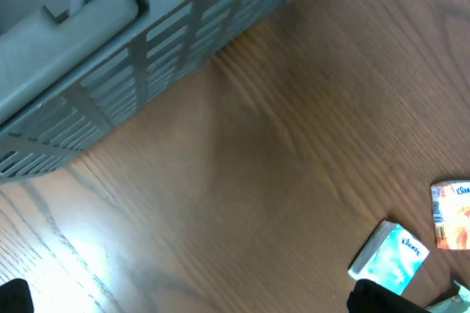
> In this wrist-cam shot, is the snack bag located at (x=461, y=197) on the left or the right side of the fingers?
The answer is right.
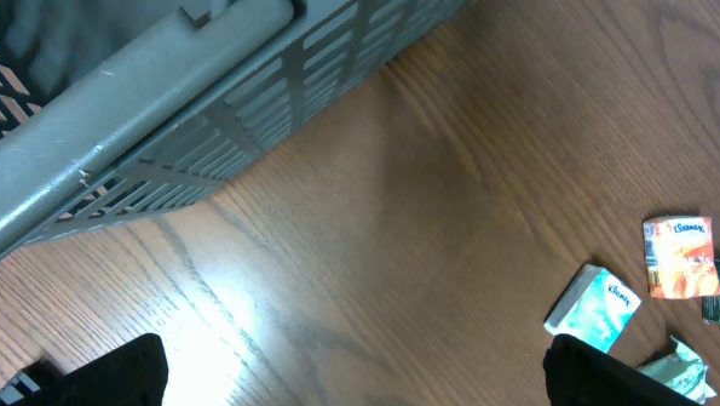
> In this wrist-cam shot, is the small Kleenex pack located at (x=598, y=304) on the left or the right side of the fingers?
The answer is right.
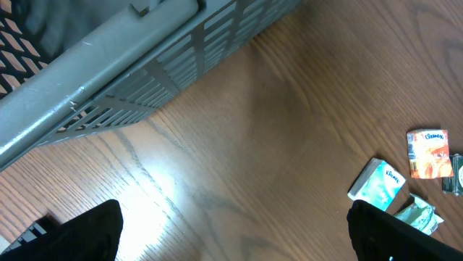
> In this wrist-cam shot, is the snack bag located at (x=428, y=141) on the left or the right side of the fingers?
The answer is right.
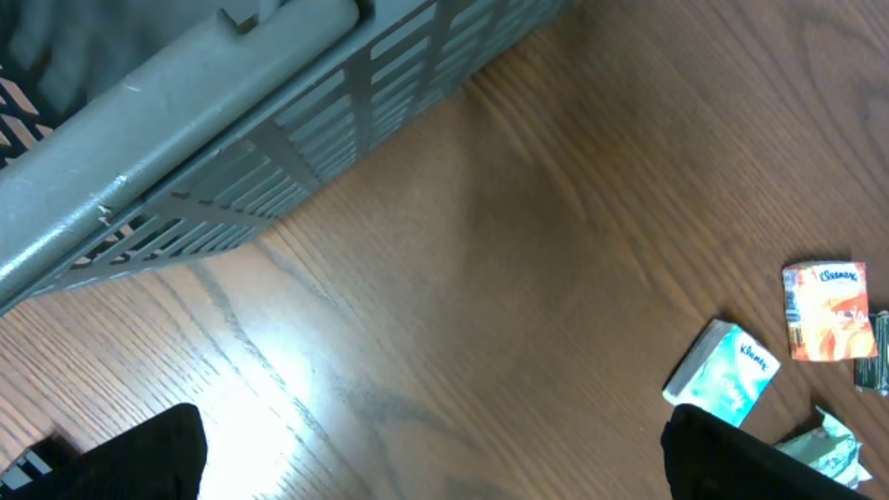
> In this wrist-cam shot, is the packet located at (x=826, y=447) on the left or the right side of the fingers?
The answer is right.
